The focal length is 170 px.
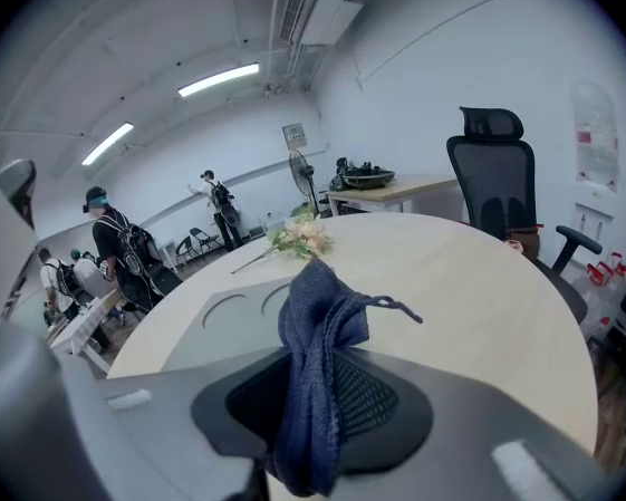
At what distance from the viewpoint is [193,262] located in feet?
12.78

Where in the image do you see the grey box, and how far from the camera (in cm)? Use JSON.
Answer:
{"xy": [224, 312], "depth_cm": 24.0}

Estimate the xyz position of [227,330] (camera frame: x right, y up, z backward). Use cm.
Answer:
(-11.8, -10.9, -20.1)

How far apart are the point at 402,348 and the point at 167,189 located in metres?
5.10

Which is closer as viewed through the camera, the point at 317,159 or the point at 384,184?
the point at 384,184

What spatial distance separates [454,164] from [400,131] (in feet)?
5.79

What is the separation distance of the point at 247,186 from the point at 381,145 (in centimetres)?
319.6

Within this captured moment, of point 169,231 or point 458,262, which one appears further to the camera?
point 169,231

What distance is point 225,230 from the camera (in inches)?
138.58

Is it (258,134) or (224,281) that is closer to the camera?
(224,281)

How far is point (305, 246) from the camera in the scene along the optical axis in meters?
0.42

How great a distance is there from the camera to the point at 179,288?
1.726ft

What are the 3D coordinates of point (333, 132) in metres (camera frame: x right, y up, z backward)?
(0.450, 2.674, -3.387)

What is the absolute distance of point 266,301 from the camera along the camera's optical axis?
24.2 centimetres

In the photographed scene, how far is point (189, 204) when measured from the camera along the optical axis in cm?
359.0

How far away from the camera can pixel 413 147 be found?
1.72 metres

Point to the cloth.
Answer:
[317, 363]

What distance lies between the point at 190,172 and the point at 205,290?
4440mm

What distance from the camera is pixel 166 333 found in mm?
293
